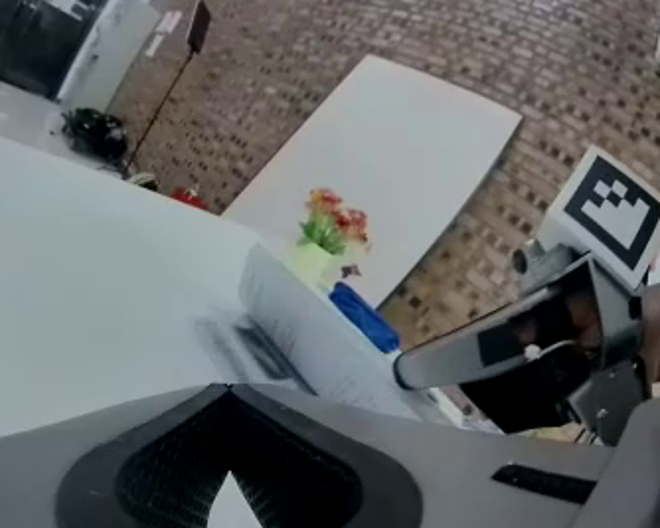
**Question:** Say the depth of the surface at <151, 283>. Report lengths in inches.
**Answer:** 9.6 inches

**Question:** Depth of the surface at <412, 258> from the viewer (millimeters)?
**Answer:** 1219 millimeters

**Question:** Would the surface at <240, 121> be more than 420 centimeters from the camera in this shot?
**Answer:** no

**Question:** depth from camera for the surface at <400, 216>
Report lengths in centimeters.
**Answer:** 127.6 centimeters

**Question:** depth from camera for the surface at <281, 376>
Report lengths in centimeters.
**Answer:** 27.9 centimeters

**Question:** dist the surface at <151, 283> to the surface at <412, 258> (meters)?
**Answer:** 1.089 meters

